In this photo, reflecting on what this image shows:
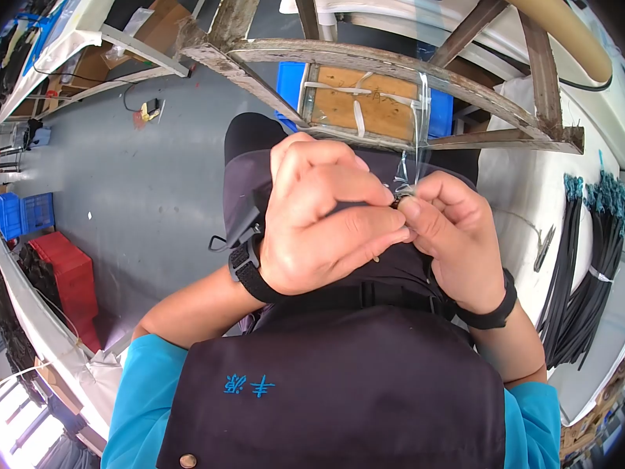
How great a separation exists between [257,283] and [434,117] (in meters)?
0.666

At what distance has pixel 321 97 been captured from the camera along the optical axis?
561 millimetres

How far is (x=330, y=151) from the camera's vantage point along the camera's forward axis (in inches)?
5.30

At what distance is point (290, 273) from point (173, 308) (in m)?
0.162

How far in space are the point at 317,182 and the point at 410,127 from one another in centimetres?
56.6

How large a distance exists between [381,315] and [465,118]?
89.1 cm

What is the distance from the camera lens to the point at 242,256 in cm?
19.7

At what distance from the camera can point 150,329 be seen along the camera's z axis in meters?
0.225

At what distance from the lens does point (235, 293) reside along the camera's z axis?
0.671 feet

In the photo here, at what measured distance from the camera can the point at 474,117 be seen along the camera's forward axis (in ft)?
2.130

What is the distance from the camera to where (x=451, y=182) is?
0.152 metres

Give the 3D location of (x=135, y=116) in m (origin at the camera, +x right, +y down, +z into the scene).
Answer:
(-1.022, -0.693, 0.990)

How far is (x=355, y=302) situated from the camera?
25.0cm

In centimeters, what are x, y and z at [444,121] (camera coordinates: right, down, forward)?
(38.5, -32.9, 56.7)

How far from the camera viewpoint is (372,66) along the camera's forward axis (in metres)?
0.134

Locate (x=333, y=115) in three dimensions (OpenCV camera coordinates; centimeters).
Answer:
(5.7, -31.2, 57.3)
